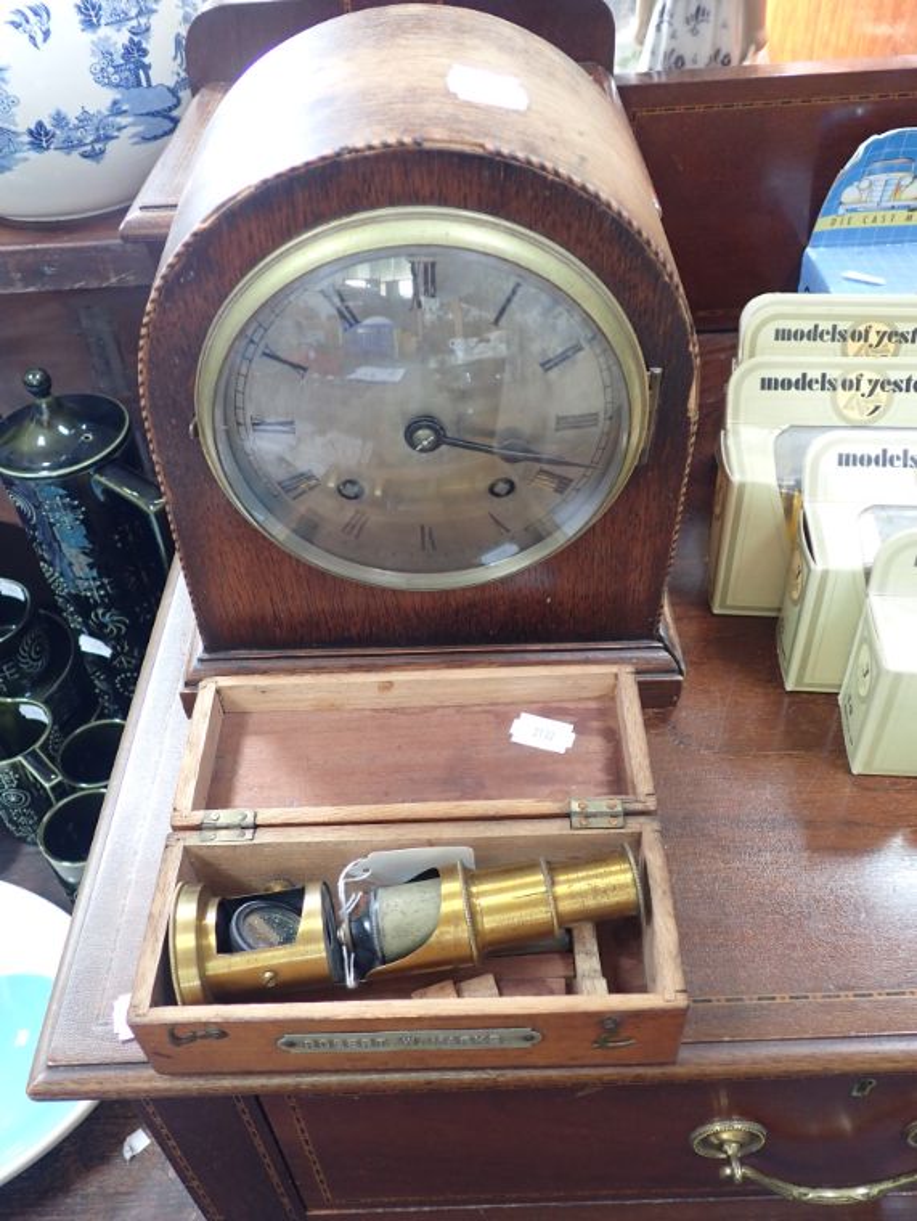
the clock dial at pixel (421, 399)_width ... 17.8 centimetres
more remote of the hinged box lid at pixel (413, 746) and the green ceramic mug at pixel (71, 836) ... the green ceramic mug
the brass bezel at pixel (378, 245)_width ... 16.4 centimetres
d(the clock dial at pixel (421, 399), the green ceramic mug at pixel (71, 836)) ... 45.2 centimetres
